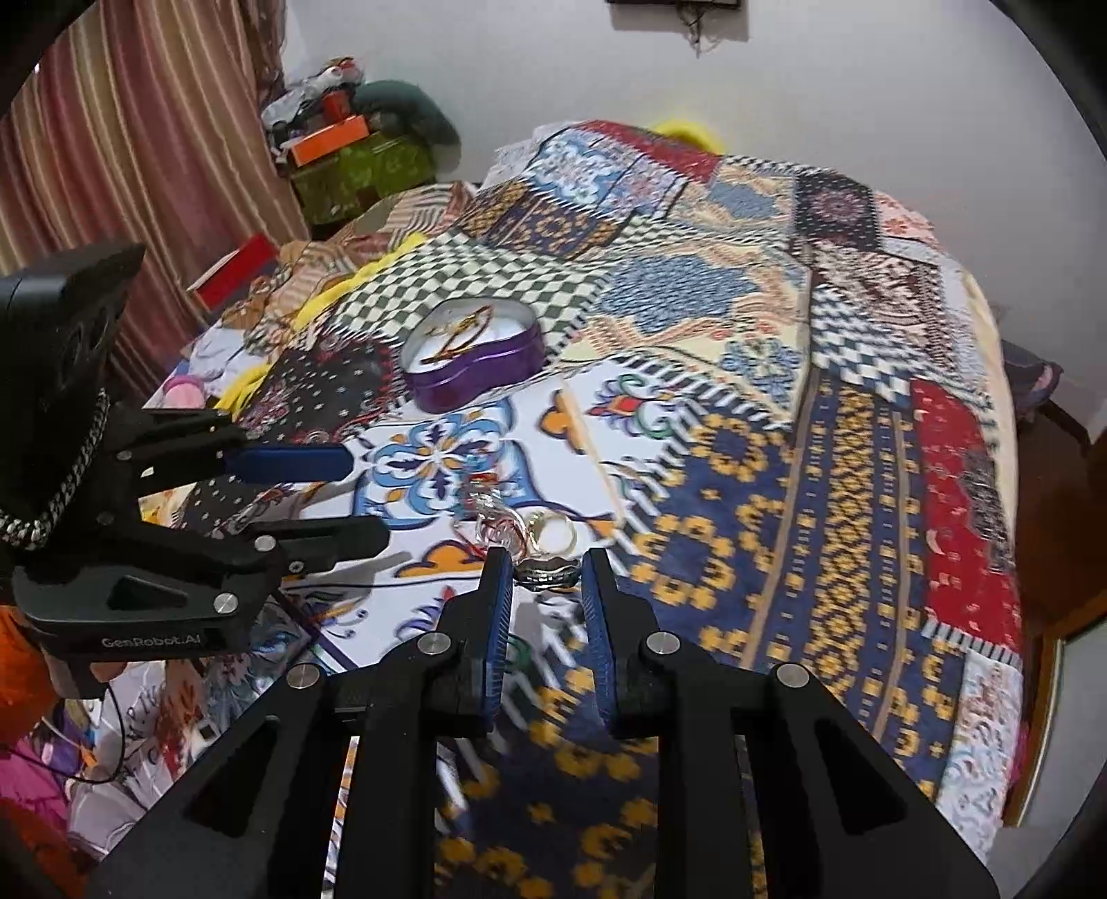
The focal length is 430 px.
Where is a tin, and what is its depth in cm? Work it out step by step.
Position in the image: (474, 363)
Edges: (403, 374), (536, 319)
Apparent size = sqrt((536 - 403)^2 + (374 - 319)^2) = 144 px
Actual size ≈ 9.4 cm
Depth = focal length * actual size / apparent size = 430 * 9.4 / 144 = 28.1 cm
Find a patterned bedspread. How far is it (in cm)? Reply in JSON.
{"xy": [797, 428], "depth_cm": 21.6}
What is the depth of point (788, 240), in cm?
36.5
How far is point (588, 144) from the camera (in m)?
0.518
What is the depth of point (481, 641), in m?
0.082
